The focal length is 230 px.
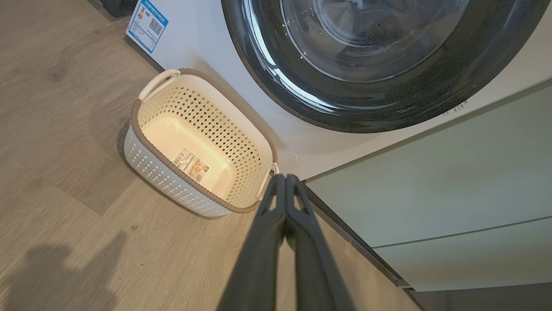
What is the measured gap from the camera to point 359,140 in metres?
0.558

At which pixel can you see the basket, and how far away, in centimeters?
(134, 120), 38.9 centimeters

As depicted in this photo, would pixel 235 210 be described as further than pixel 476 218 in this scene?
No

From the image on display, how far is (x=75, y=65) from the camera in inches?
19.76

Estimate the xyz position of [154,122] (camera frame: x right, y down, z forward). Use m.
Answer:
(-0.283, -0.076, 0.556)

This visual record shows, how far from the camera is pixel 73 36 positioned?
1.707ft

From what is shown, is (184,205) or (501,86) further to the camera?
(184,205)

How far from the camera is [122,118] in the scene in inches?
20.59

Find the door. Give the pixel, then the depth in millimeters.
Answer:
(410, 97), 416 millimeters

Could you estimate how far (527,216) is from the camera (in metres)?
0.560

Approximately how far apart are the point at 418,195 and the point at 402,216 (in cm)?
11.6

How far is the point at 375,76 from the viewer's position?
435mm

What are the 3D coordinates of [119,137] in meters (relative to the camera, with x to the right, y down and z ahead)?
(-0.331, -0.038, 0.505)

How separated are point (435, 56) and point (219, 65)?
43.7cm

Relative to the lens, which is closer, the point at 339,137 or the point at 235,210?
the point at 235,210

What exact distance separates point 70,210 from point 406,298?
1.354 metres

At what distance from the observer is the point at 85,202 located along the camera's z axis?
1.381ft

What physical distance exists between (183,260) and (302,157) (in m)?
0.375

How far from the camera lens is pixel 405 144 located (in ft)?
1.718
